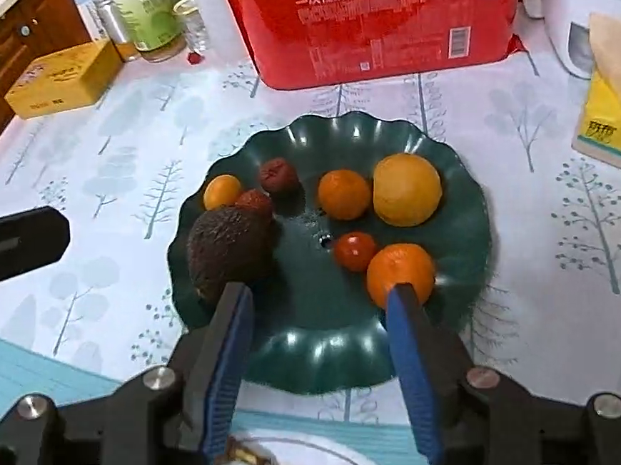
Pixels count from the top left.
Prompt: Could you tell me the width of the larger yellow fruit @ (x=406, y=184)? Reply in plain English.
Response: The larger yellow fruit @ (x=406, y=184): about 2.0 inches.

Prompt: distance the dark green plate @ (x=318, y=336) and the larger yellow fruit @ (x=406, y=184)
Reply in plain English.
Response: I'd say 4.8 inches.

